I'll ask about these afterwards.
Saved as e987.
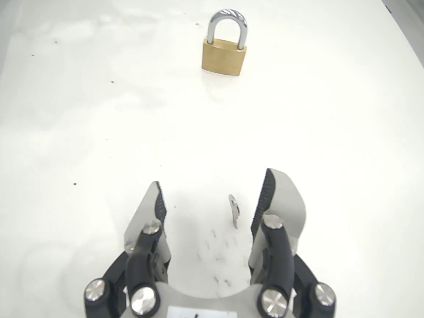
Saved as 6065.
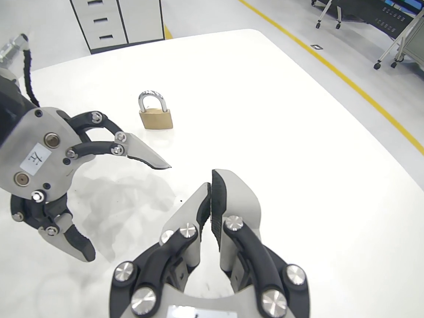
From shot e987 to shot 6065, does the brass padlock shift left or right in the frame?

left

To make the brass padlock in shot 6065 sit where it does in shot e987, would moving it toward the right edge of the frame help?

yes

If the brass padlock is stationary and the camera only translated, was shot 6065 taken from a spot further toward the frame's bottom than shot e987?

no

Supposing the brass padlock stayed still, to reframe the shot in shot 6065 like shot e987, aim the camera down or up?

down

